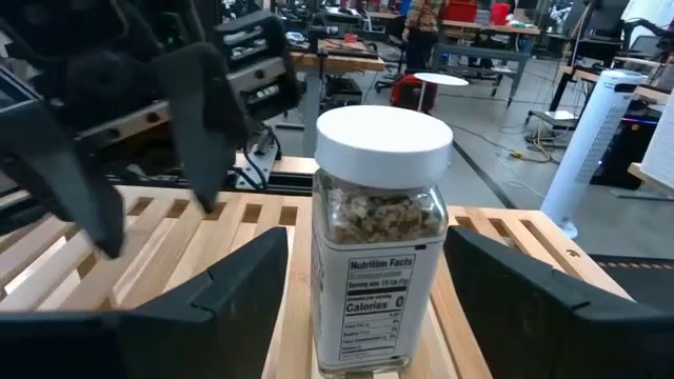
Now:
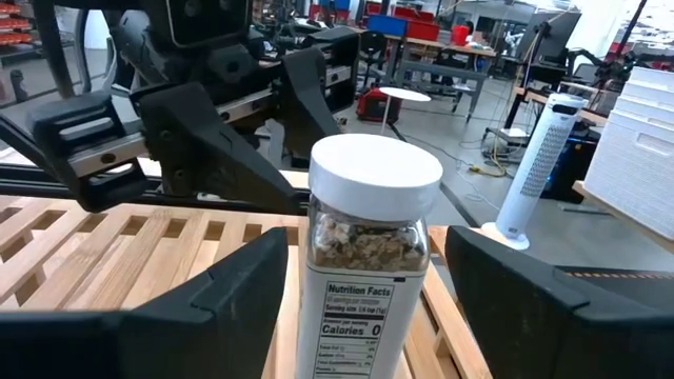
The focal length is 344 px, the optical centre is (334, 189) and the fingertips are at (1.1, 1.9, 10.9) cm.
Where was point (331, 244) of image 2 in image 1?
[349, 220]
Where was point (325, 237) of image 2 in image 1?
[343, 213]
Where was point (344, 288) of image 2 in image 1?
[367, 264]
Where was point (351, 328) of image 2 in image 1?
[374, 304]
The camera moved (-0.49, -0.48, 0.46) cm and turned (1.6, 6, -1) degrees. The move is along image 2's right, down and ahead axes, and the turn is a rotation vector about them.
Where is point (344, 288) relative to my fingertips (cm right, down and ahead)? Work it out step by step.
Match in image 1: (367, 264)
Lens distortion: small
Without the rotation = (367, 264) rotated by (-1.6, -6, 1) degrees = (330, 274)
Disparity in x = 330 − 344 = -14 px
Pixels from centre = 330 − 334 = -4 px
Depth = (focal length × move right − pixels from centre × move ahead) / disparity = (344 × (-0.49) − (-4) × 0.46) / (-14) = (-168.56 − (-1.84)) / (-14) = -166.72 / (-14) = 11.9 cm
Right of the camera = (x − centre x) × depth / focal length = (344 − 334) × 11.9 / 344 = 0.3 cm
Down from the camera = (y − centre y) × depth / focal length = (288 − 189) × 11.9 / 344 = 3.4 cm
From the fingertips = (right, down, depth) − fingertips = (0.3, 3.4, 11.9) − (1.1, 1.9, 10.9) = (-0.8, 1.5, 1.0) cm
Between the fingers? no
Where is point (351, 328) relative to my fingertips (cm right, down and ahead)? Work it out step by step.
Match in image 1: (374, 304)
Lens distortion: small
Without the rotation = (374, 304) rotated by (-1.6, -6, 1) degrees = (336, 314)
Disparity in x = 336 − 351 = -15 px
Pixels from centre = 336 − 334 = 2 px
Depth = (focal length × move right − pixels from centre × move ahead) / disparity = (344 × (-0.49) − 2 × 0.46) / (-15) = (-168.56 − 0.92) / (-15) = -169.48 / (-15) = 11.3 cm
Right of the camera = (x − centre x) × depth / focal length = (351 − 334) × 11.3 / 344 = 0.6 cm
Down from the camera = (y − centre y) × depth / focal length = (328 − 189) × 11.3 / 344 = 4.6 cm
From the fingertips = (right, down, depth) − fingertips = (0.6, 4.6, 11.3) − (1.1, 1.9, 10.9) = (-0.5, 2.7, 0.4) cm
Between the fingers? no
